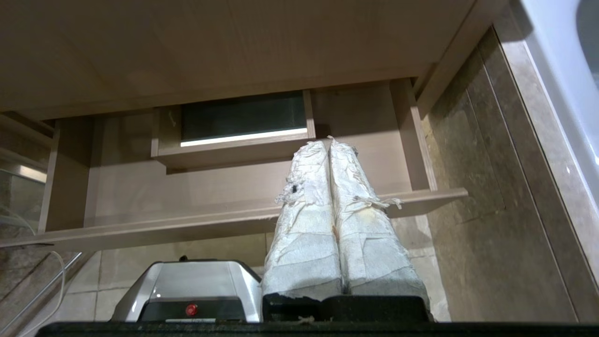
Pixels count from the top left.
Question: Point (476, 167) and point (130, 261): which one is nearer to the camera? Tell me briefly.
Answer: Point (476, 167), by the look of it.

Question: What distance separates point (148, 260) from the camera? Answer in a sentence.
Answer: I'd estimate 103.1cm.

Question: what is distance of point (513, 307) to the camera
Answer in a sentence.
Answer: I'd estimate 63.3cm.

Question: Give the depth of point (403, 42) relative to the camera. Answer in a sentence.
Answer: That's 59.5cm.

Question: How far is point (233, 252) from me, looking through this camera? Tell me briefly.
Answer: 102.9cm, roughly.

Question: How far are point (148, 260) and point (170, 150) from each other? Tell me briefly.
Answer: roughly 49.9cm

